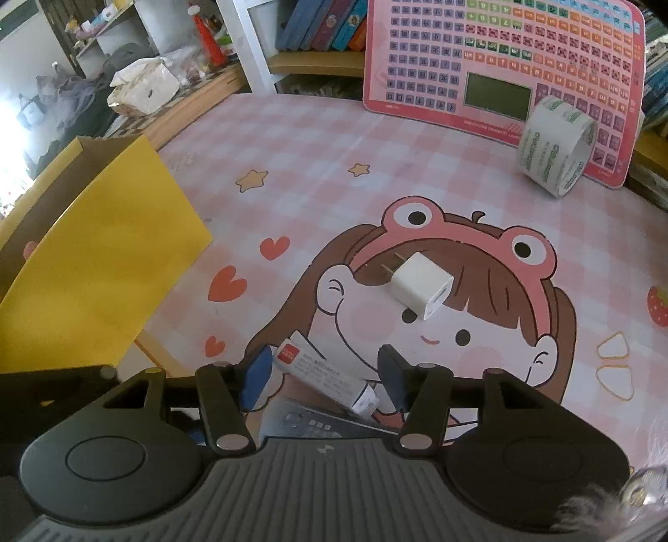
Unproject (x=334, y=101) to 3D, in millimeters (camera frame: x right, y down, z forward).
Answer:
(16, -234, 367)

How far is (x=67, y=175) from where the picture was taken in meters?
0.28

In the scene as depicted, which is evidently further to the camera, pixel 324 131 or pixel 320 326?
pixel 324 131

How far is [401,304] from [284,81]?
17.65 inches

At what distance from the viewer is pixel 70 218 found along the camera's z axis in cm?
14.8

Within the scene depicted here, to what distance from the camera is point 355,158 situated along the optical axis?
11.28 inches

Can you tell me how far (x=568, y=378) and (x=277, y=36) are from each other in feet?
1.98

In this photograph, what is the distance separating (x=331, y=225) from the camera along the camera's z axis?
244mm

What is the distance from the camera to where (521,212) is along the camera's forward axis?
21.3cm

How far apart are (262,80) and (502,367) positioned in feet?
1.64

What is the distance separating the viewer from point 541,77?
0.646 ft

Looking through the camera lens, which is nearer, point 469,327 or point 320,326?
point 469,327

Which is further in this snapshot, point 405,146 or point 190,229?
point 405,146

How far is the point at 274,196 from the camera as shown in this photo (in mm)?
279

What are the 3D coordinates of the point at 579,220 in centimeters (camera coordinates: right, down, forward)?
(21.8, -4.8, 19.5)

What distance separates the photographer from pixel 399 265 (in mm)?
211

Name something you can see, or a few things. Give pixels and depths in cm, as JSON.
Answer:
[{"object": "pink keyboard toy", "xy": [501, 54], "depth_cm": 21.0}, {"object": "white tube", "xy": [324, 377], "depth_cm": 13.1}, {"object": "tape roll", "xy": [553, 144], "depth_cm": 16.8}, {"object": "white charger plug", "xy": [422, 290], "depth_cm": 17.1}, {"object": "yellow container", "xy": [96, 259], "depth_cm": 17.4}, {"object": "tabletop", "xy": [317, 138], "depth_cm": 32.0}]

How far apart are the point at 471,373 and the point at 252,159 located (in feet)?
0.98
